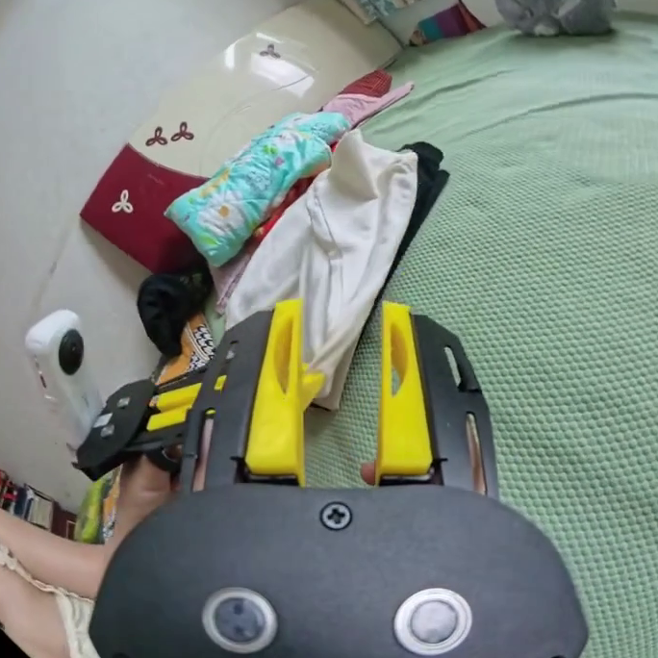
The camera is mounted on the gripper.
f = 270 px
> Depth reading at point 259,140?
approx. 69.2 cm
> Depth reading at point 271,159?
approx. 62.8 cm
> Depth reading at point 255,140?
approx. 71.3 cm
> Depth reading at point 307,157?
approx. 62.2 cm
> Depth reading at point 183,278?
approx. 84.0 cm
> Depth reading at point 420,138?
approx. 49.1 cm
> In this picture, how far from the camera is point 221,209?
approx. 62.3 cm
